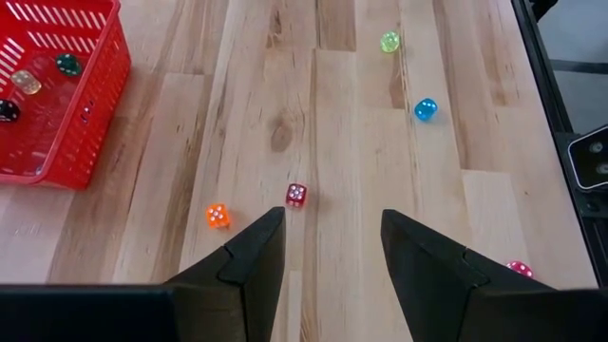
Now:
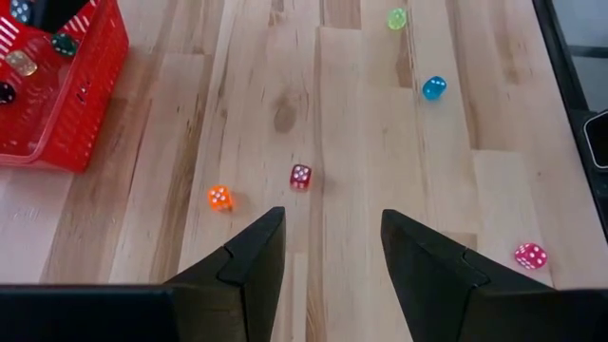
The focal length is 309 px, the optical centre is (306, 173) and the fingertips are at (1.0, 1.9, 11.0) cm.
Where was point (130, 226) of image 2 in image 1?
[129, 242]
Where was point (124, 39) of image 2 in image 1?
[127, 60]
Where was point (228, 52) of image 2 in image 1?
[227, 73]
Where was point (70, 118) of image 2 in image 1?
[74, 136]
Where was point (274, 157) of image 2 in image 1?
[270, 176]
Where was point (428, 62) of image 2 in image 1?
[420, 84]
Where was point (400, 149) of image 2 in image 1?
[392, 169]
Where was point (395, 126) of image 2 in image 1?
[388, 147]
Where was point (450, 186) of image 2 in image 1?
[441, 205]
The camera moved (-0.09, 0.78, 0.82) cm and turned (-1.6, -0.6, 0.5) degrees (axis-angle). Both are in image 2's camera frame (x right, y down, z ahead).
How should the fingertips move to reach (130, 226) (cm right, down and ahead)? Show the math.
In image 1: (129, 242)
Lens distortion: small
With the camera's turn undone = (129, 242) rotated by (1.6, 0.6, -0.5) degrees = (135, 234)
Shift in y = 234 - 226 = 8 px, too small to triangulate
Depth ~ 21.7 cm
Right of the camera = (x - centre x) * depth / focal length = (130 - 306) * 21.7 / 309 = -12.4 cm
Down from the camera = (y - centre y) * depth / focal length = (226 - 173) * 21.7 / 309 = 3.7 cm
From the fingertips = (right, down, depth) - fingertips = (-12.4, 3.7, 21.7) - (1.0, 1.9, 11.0) = (-13.4, 1.8, 10.7) cm
If I closed now, would that point be between the fingertips? no
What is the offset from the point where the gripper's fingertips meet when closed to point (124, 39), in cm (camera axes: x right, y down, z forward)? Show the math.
In image 1: (127, 60)
Lens distortion: small, but the parallax is too slight for a reliable depth
Depth ~ 26.1 cm
Right of the camera ~ -15.5 cm
Down from the camera ~ -11.5 cm
From the fingertips = (right, down, depth) - fingertips = (-15.5, -11.5, 26.1) - (1.0, 1.9, 11.0) = (-16.5, -13.4, 15.1) cm
If I closed now, would that point be between the fingertips? no
